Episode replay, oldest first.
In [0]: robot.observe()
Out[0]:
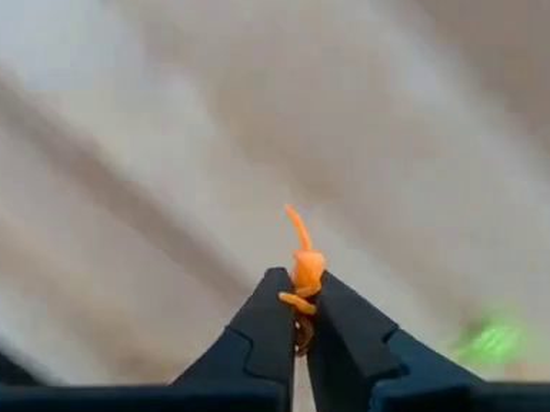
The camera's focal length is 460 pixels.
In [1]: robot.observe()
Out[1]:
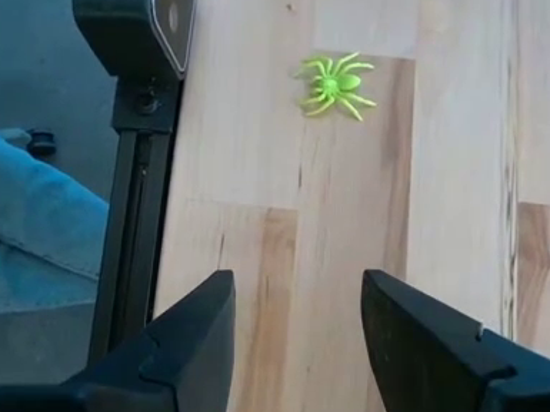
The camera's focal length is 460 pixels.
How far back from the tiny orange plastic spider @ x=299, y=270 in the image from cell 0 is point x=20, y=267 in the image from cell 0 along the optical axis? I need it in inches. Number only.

2.3

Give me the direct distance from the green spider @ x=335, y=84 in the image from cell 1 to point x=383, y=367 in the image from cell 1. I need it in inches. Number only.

5.0

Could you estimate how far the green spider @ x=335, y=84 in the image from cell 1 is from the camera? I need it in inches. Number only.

7.5

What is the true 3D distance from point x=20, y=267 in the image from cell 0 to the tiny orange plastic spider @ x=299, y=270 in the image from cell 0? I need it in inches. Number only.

4.4

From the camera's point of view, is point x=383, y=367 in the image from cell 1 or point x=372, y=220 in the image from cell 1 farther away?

point x=372, y=220 in the image from cell 1

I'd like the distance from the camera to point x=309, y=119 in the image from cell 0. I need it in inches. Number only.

5.2

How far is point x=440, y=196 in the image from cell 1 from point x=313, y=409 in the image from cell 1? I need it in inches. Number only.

3.8

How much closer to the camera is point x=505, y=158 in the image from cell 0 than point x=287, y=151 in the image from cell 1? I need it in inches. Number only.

2.2

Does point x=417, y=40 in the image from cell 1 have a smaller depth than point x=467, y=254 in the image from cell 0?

no

